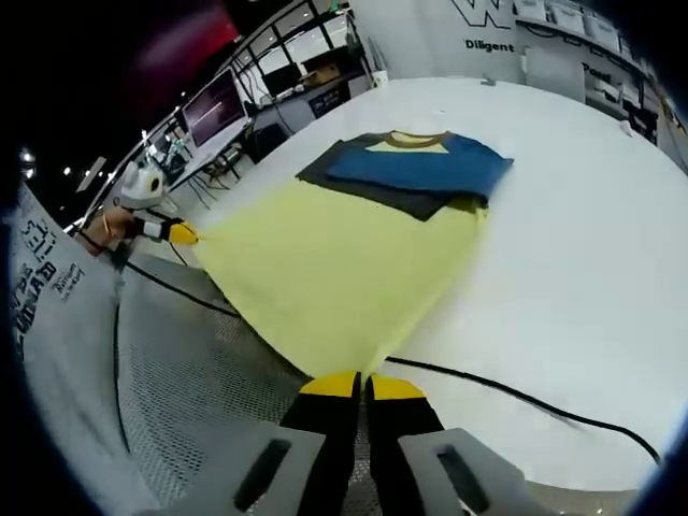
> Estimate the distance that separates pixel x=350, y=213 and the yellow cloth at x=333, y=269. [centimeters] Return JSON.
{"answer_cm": 9.9}
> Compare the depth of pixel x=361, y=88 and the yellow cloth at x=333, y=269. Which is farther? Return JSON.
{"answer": "pixel x=361, y=88"}
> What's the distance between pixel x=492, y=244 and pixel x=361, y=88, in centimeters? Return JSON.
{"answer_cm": 274.1}
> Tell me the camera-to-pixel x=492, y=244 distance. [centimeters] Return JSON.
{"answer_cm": 21.6}
